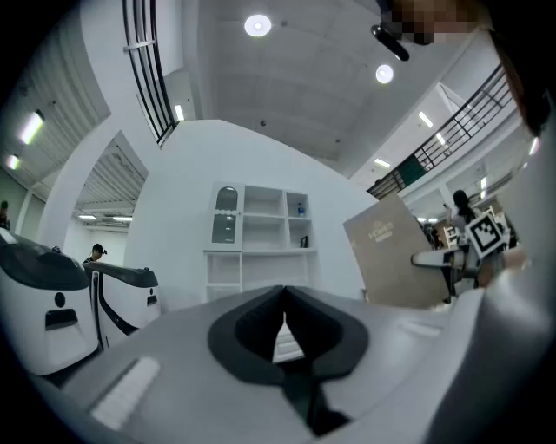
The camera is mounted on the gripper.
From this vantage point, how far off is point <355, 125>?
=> 371.1 cm.
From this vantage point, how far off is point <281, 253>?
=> 123.8 cm.
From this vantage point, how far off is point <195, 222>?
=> 129.0 cm.
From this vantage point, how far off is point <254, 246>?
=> 131.1 cm.
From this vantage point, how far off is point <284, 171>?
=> 185.9 cm.
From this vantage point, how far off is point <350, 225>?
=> 34.7 cm.
